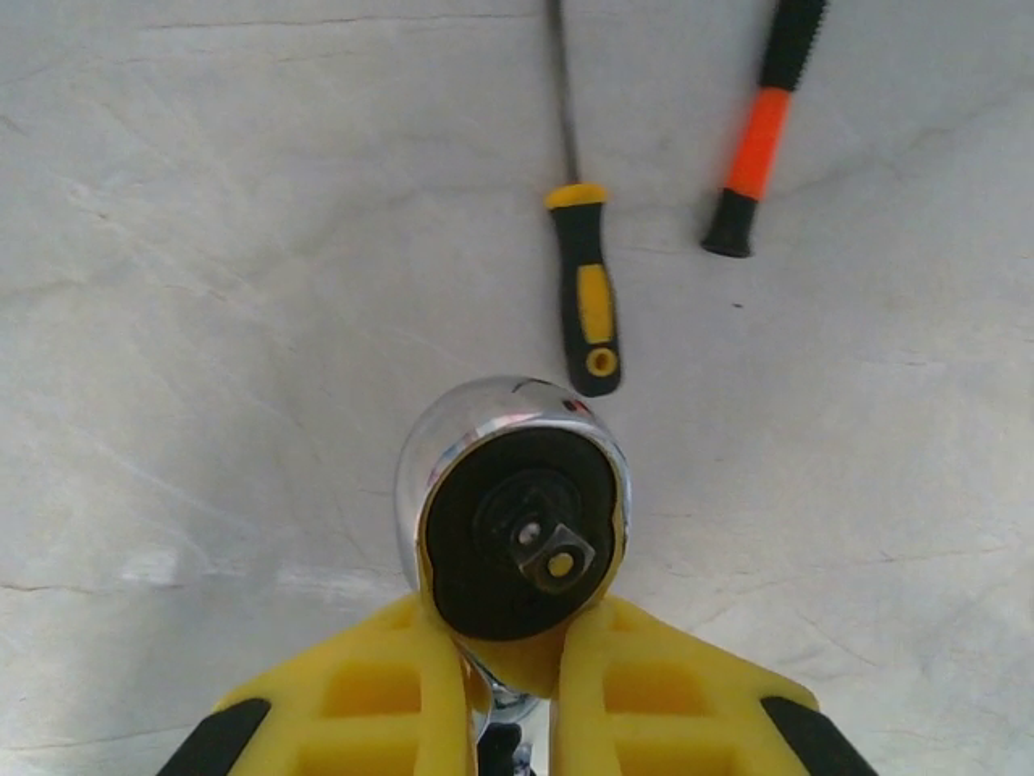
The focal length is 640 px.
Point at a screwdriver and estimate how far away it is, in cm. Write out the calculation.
Position in the image: (575, 202)
Opposite edges: (544, 200), (606, 195)
Size in pixels = sqrt((606 - 544)^2 + (200 - 195)^2) = 62 px
Physical size: about 1.8 cm
Depth = focal length * physical size / size in pixels = 640 * 1.8 / 62 = 18.6 cm
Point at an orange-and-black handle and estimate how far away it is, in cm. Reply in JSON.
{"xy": [740, 198], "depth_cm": 19.0}
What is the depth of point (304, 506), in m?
0.19
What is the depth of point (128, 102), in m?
0.16
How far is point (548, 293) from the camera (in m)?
0.19
